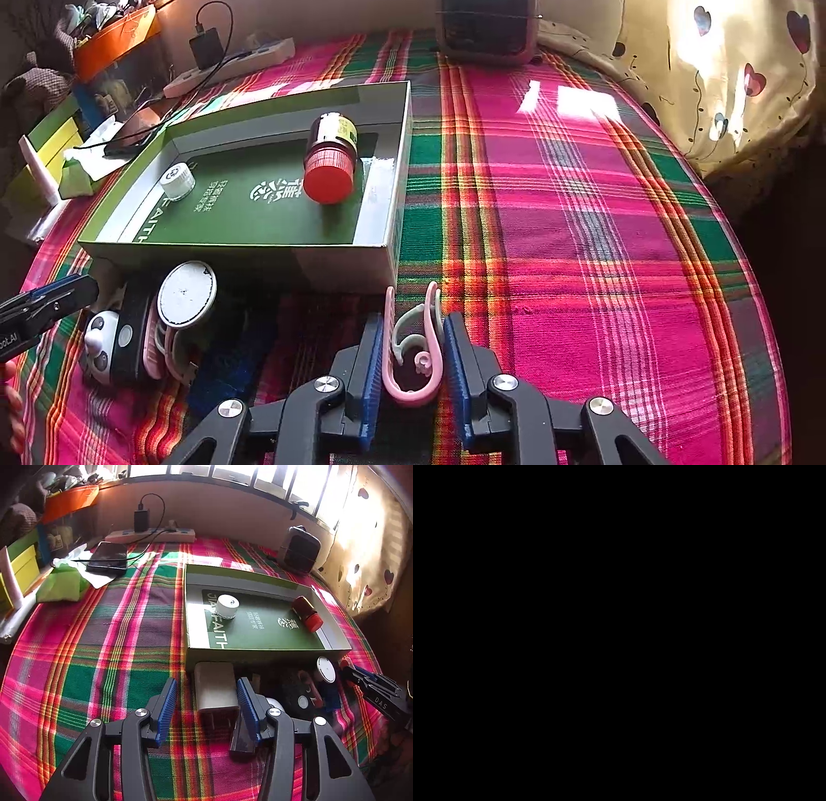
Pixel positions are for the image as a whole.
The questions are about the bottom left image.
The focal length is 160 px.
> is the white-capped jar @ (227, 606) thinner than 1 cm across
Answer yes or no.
No.
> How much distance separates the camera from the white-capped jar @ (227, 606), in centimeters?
18.4 cm.
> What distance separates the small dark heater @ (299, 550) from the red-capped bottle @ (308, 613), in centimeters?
25.7 cm.
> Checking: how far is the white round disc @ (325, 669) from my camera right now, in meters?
0.137 m.
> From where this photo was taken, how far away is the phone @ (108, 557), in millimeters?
228 mm.
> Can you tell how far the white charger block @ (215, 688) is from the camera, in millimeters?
121 mm.
